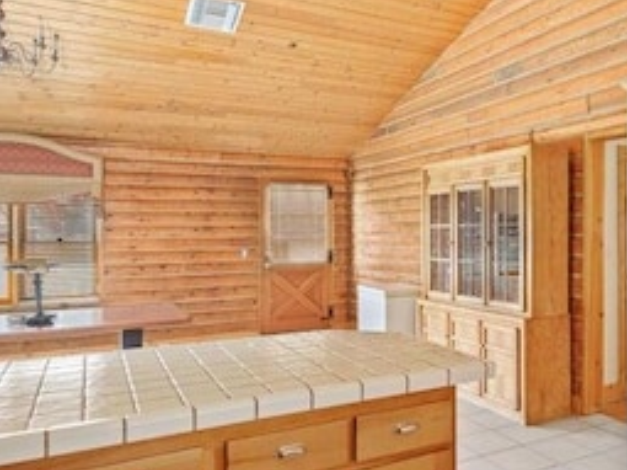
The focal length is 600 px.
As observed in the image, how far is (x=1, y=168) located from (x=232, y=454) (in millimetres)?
5454

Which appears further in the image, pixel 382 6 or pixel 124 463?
pixel 382 6

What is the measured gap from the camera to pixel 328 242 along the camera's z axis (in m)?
7.45

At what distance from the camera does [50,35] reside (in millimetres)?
4723

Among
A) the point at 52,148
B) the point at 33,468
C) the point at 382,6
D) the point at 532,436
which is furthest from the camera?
the point at 52,148

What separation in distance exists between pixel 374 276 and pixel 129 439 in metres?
5.39

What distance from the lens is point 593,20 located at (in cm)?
344

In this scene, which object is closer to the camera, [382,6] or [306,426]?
[306,426]

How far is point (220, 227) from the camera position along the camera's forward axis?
709 cm

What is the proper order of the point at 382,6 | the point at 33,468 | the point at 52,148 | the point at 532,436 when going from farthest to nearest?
1. the point at 52,148
2. the point at 382,6
3. the point at 532,436
4. the point at 33,468

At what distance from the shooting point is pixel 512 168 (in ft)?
13.4

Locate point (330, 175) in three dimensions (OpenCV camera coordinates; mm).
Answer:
(308, -714, 7416)

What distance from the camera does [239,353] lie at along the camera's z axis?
2234mm

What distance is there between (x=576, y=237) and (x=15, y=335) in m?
3.73

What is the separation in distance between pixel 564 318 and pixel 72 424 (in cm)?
339

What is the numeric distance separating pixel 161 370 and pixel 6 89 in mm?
4401

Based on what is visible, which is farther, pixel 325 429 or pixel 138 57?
pixel 138 57

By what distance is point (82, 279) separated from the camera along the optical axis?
6674 millimetres

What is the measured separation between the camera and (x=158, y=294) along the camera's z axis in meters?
6.88

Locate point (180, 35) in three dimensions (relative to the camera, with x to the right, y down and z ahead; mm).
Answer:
(-905, -1480, 4781)

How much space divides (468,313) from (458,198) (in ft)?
3.09

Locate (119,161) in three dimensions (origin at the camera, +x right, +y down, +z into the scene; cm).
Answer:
(-186, -75, 668)

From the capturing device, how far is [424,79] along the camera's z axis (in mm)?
5535
